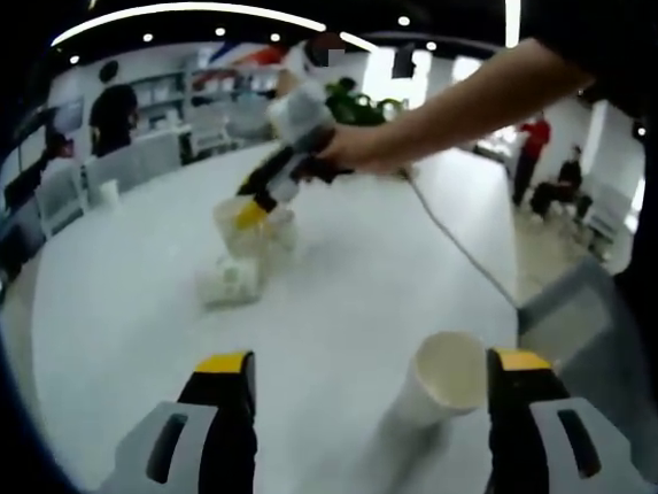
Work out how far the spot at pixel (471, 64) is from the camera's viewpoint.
3.14m
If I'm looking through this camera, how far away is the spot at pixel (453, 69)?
3.41m
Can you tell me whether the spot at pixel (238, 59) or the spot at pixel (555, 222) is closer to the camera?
the spot at pixel (555, 222)
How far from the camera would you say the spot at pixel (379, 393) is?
0.23m
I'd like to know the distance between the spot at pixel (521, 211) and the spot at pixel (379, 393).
3.67m
